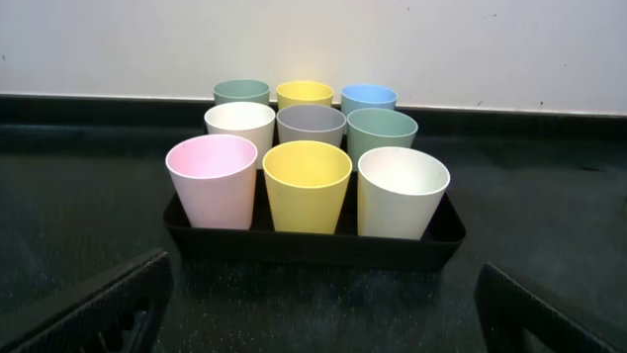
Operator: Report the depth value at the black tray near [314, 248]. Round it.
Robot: 11 inches
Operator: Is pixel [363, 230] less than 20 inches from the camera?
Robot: yes
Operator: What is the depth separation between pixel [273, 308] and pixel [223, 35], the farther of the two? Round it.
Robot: 7 inches
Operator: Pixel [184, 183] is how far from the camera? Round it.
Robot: 10 inches
